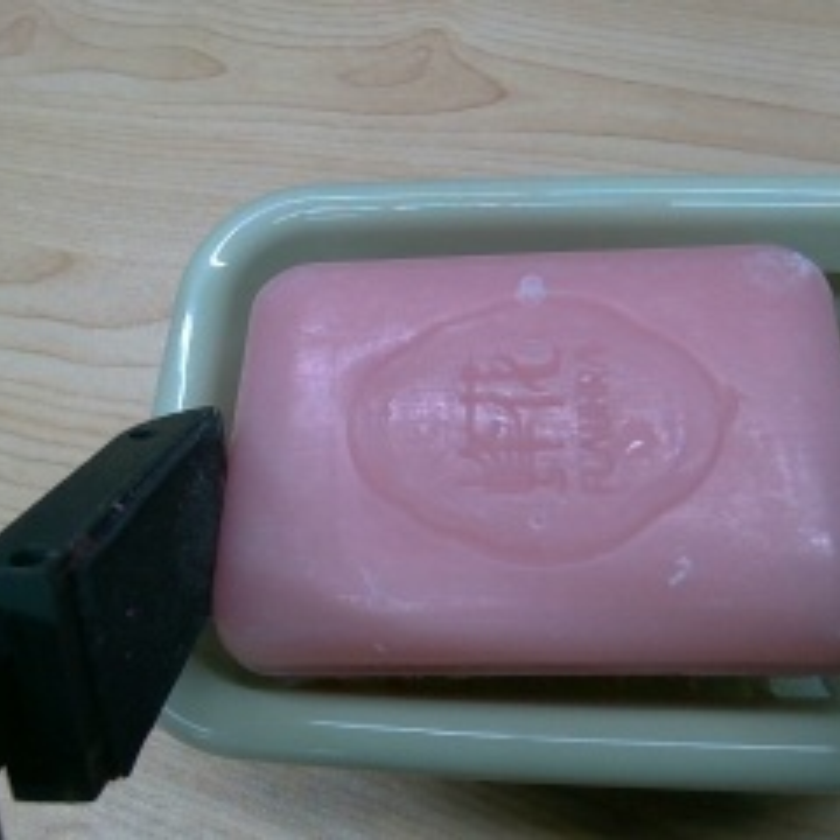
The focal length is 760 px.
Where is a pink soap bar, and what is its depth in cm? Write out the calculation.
Pixel: (551, 474)
Edge pixels: (549, 257), (549, 670)
Size in the image = 670 - 257 = 413 px
Actual size: about 5.2 cm
Depth = focal length * actual size / size in the image = 760 * 5.2 / 413 = 9.6 cm
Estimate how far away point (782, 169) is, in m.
0.157
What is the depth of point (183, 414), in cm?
8.6
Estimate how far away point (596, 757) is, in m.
0.089
